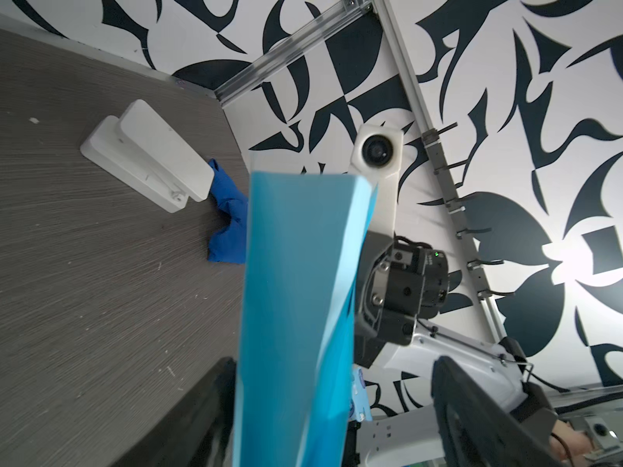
is the surface at 206,181 closer than 8 inches to the camera
Answer yes or no. -> no
Checking: how far is the surface at 358,67 from my camera right now? Tell me briefly. -> About 23.9 inches.
At what distance from the camera does the surface at 523,256 appear? Tell me briefly. -> 22.8 inches from the camera.
Can you measure the surface at 206,181 to the surface at 412,324? Tell me briefly. -> The distance is about 15.1 inches.
Checking: how far is the surface at 412,324 from my camera right now? Tell me briefly. -> It's roughly 7.0 inches from the lens.
How much distance separates the camera from the surface at 438,91? Tell me briefly. -> 22.1 inches from the camera.
